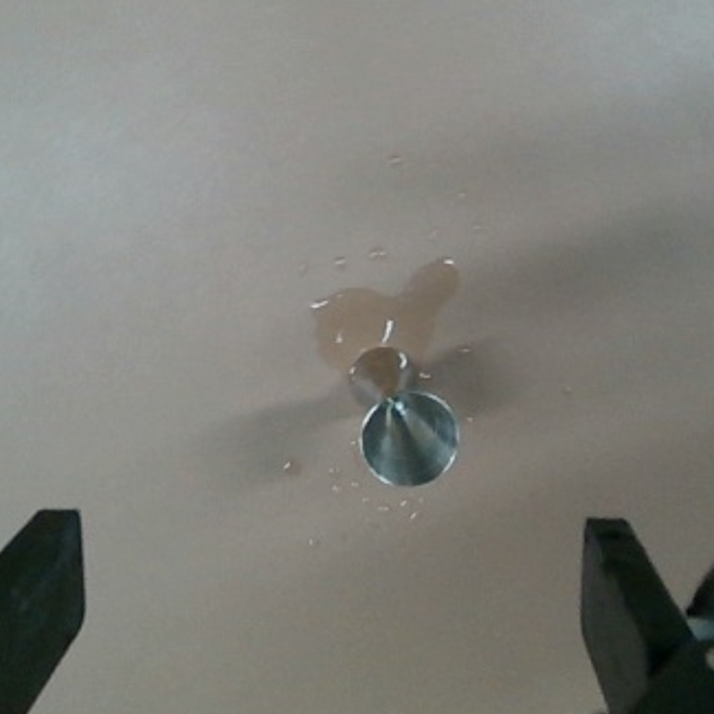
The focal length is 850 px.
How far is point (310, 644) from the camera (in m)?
0.535
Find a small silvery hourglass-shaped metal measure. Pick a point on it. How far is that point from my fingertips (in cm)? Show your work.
Where the fingertips would meet: pixel (333, 559), depth ≈ 16.4 cm
Small silvery hourglass-shaped metal measure: pixel (411, 447), depth ≈ 41.9 cm
Forward = object depth - fingertip depth = 41.9 - 16.4 = 25.5 cm
Right of the fingertips ≈ 2.3 cm
Down from the fingertips ≈ 4.1 cm
Straight-line distance = sqrt(forward^2 + right^2 + down^2) = sqrt(25.5^2 + 2.3^2 + 4.1^2) = 25.9 cm
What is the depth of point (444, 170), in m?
0.522
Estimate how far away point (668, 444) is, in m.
0.552
